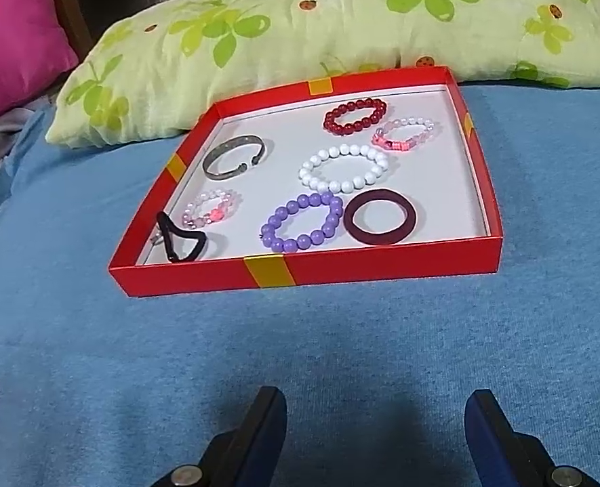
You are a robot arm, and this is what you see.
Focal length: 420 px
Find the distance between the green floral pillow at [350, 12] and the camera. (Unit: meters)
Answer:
approx. 0.392 m
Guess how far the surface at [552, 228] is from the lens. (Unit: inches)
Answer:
approx. 9.5 in
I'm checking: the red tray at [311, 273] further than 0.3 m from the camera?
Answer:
no
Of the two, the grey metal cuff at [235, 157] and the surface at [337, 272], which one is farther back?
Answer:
the grey metal cuff at [235, 157]
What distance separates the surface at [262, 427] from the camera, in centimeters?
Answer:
approx. 9.5 cm
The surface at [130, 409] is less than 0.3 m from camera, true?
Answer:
yes
